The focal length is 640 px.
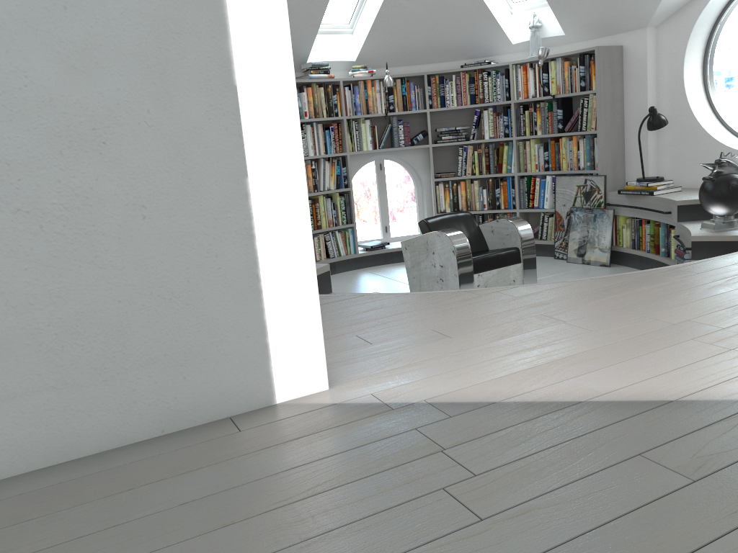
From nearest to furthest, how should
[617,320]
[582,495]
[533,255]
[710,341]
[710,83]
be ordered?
[582,495] → [710,341] → [617,320] → [533,255] → [710,83]

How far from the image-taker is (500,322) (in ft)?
7.66

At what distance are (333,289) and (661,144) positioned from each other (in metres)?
3.41

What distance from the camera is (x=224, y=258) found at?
1.67 m

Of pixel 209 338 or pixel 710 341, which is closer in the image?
pixel 209 338

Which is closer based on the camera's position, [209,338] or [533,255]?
[209,338]

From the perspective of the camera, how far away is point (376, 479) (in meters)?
1.34

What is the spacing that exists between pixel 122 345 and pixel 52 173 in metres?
0.44

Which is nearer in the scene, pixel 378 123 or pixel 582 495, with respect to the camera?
pixel 582 495

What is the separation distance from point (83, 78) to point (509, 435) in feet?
4.20

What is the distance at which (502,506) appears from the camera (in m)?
1.20

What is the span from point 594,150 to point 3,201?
5751 mm

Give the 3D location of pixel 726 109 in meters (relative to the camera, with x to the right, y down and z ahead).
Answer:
(12.88, -5.32, 23.00)

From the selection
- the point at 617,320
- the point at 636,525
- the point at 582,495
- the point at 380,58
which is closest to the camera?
the point at 636,525

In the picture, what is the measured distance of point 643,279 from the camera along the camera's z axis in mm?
2755

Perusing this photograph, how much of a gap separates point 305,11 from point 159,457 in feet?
17.2

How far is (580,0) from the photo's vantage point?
230 inches

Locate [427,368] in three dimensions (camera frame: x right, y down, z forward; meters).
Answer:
(0.18, 0.34, 1.95)

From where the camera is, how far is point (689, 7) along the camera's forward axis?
557 cm

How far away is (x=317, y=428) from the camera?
5.27ft

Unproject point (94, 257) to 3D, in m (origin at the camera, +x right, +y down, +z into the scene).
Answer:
(-0.66, 0.00, 1.52)

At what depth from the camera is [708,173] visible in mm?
5662

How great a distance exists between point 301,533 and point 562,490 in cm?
50
